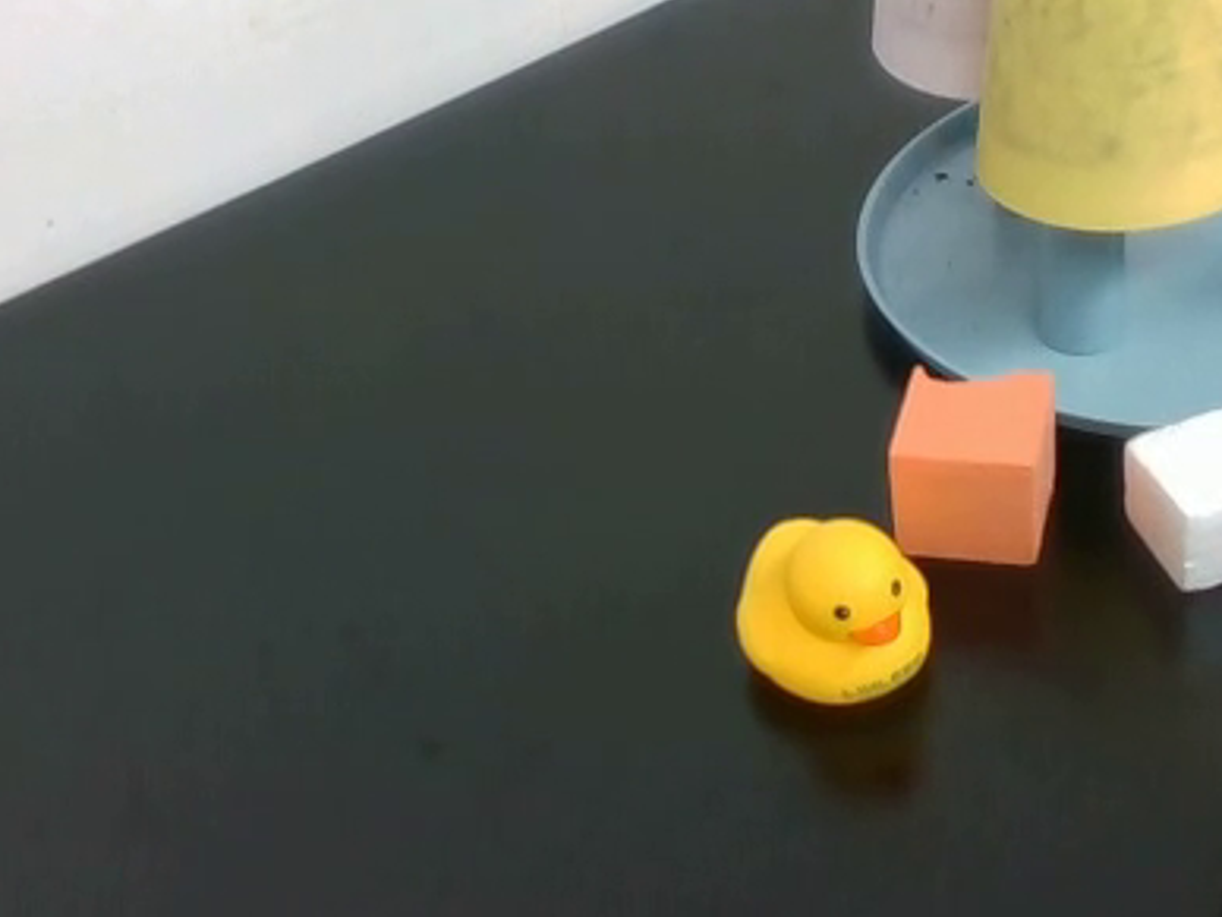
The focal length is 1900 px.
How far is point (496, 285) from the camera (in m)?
0.613
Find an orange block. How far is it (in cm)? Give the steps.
Position in the image: (974, 442)
Edges: (969, 559), (973, 382)
Apparent size = √((973 − 969)² + (559 − 382)²) = 177 px
Physical size ≈ 4.5 cm
Distance from the camera = focal length × physical size ÷ apparent size = 1900 × 4.5 ÷ 177 = 48.3 cm
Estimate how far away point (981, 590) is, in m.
0.480
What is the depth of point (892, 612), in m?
0.442
